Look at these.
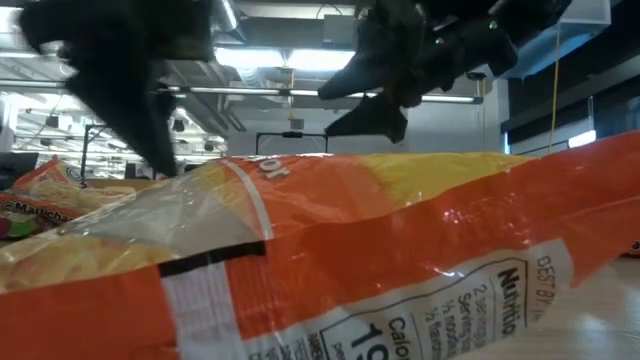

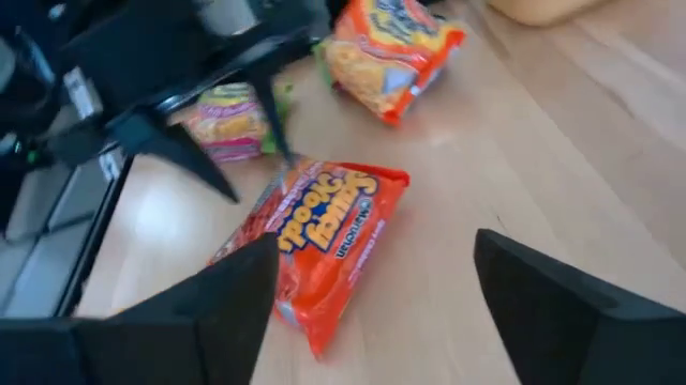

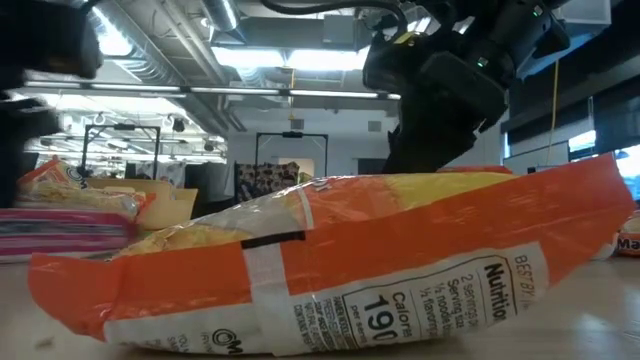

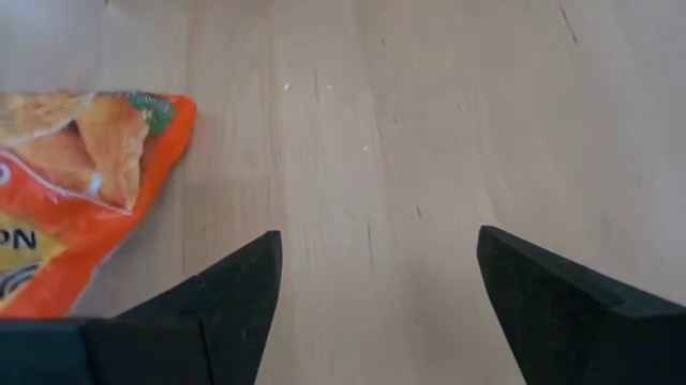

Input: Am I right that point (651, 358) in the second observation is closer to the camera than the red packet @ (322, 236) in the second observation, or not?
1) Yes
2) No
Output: 1) Yes
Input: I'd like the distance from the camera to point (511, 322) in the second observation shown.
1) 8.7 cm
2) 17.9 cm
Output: 1) 8.7 cm
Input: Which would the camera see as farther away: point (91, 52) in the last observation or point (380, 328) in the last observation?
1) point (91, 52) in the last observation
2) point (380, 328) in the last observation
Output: 1) point (91, 52) in the last observation
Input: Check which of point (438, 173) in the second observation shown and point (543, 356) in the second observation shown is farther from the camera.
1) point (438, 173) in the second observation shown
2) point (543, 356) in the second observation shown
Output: 1) point (438, 173) in the second observation shown
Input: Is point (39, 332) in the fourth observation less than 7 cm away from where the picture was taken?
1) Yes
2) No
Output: 1) Yes
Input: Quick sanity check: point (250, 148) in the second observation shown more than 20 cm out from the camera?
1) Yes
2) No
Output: 1) Yes
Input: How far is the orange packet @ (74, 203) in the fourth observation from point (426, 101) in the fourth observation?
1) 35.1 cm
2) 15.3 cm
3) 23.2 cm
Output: 2) 15.3 cm
